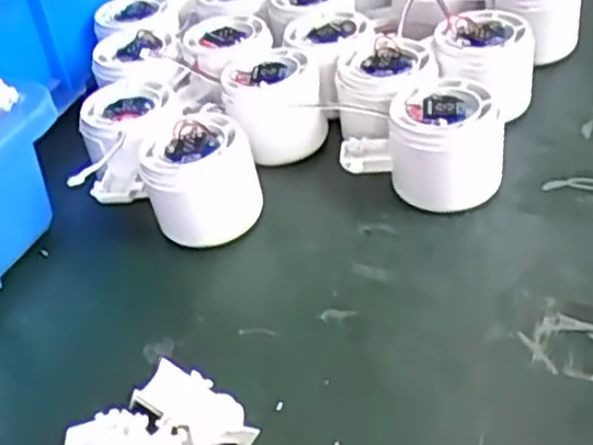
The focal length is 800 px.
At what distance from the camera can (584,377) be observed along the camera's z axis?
1.083 feet

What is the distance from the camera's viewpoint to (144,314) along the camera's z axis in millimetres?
402

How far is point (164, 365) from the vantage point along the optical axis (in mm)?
345

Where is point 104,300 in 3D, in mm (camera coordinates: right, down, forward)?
(-100, 41, 417)

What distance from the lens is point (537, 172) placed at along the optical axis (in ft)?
1.454

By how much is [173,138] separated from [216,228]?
0.053m

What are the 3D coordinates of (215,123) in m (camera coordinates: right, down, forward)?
(-0.043, -0.052, 0.422)

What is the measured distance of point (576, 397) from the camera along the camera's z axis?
1.069ft

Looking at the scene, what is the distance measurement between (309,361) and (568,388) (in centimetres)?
11.0

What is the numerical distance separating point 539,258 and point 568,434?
102 mm

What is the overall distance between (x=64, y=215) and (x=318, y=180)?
149 mm

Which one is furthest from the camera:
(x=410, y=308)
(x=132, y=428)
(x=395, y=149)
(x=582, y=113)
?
(x=582, y=113)

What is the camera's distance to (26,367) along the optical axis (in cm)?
39.3

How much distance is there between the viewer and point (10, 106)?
15.52 inches

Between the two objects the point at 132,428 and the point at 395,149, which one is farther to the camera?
the point at 395,149

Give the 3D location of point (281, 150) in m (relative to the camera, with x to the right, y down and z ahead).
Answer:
(-0.009, -0.042, 0.472)

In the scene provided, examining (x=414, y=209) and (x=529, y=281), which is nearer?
(x=529, y=281)

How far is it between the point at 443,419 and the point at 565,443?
4.7cm

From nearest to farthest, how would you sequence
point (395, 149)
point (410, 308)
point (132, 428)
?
point (132, 428) → point (410, 308) → point (395, 149)

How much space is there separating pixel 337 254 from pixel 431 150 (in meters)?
0.071

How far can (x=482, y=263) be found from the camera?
0.391 meters

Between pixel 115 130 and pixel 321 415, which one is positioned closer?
pixel 321 415

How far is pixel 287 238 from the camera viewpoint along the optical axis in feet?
1.404
